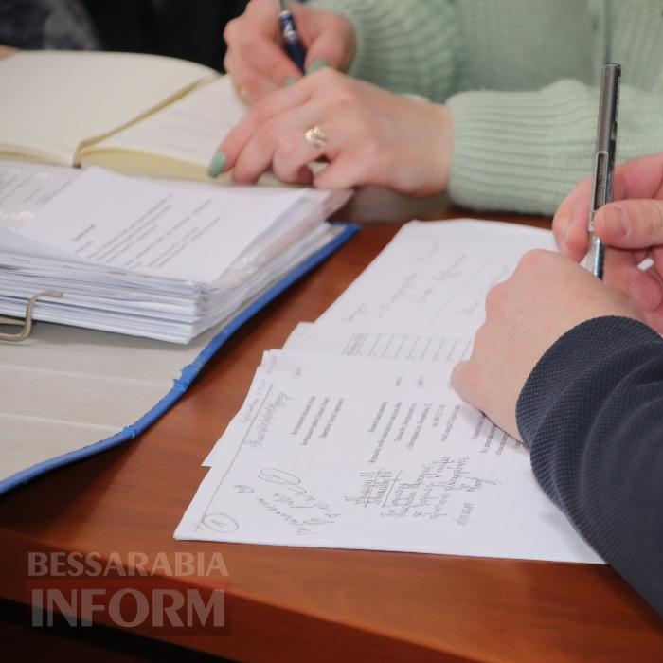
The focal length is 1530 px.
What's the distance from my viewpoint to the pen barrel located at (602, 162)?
903 mm

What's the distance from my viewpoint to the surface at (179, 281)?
906 mm

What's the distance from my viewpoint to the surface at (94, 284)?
915 mm

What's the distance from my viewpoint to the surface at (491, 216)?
1124 mm

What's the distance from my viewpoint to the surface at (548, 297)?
820 mm

